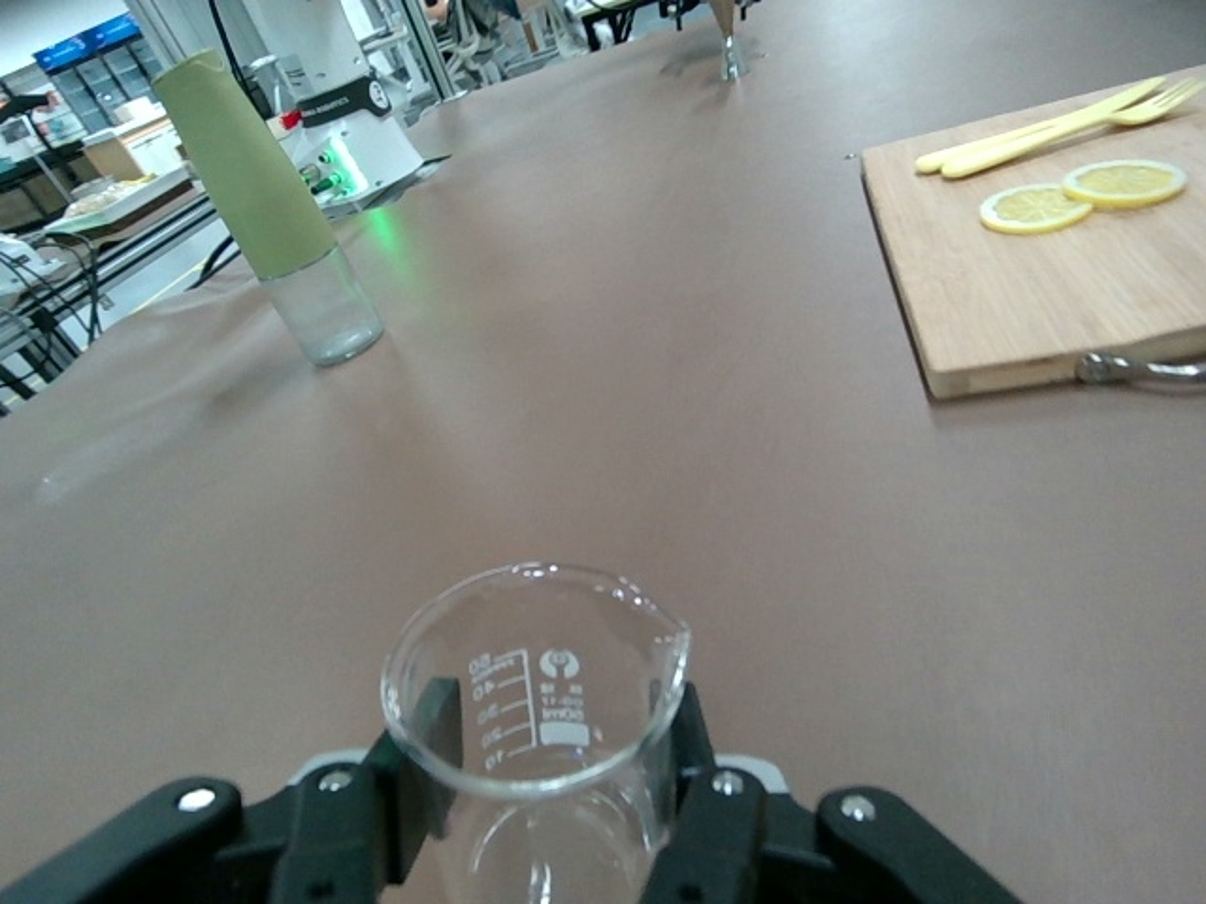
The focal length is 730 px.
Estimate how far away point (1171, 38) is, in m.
0.613
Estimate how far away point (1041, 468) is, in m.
0.293
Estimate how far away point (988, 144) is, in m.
0.499
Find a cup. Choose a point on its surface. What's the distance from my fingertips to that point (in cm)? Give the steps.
Where the fingertips would meet: at (559, 720), depth ~ 16.4 cm
Cup: at (534, 682), depth ~ 19.4 cm
Forward = object depth - fingertip depth = 19.4 - 16.4 = 3.0 cm
Right of the fingertips ~ -0.9 cm
Down from the fingertips ~ 0.1 cm
Straight-line distance = sqrt(forward**2 + right**2 + down**2) = sqrt(3.0**2 + (-0.9)**2 + 0.1**2) = 3.1 cm
